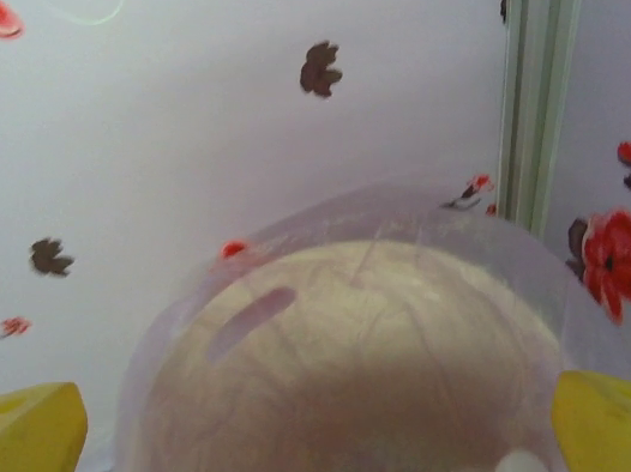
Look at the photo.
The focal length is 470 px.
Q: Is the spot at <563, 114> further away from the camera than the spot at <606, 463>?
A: yes
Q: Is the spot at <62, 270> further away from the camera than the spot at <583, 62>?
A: yes
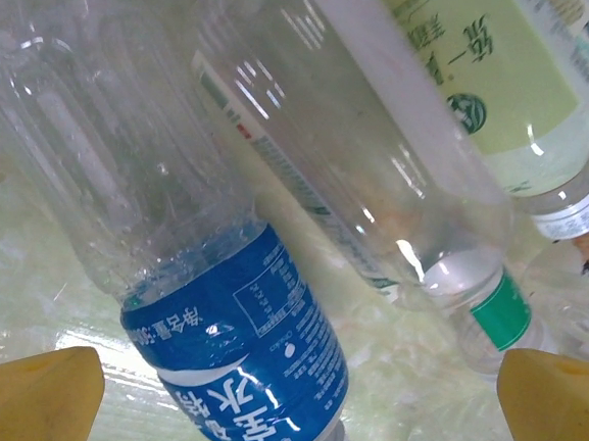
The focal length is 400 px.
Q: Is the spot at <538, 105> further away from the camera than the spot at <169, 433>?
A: no
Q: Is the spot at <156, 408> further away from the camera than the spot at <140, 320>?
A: yes
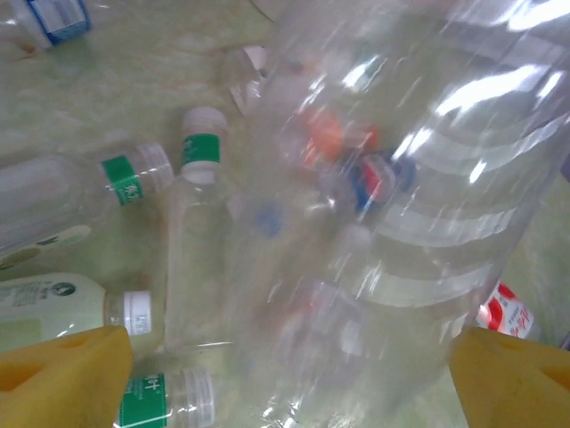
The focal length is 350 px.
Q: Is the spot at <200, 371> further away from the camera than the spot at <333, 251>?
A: no
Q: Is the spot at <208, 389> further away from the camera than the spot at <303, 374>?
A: no
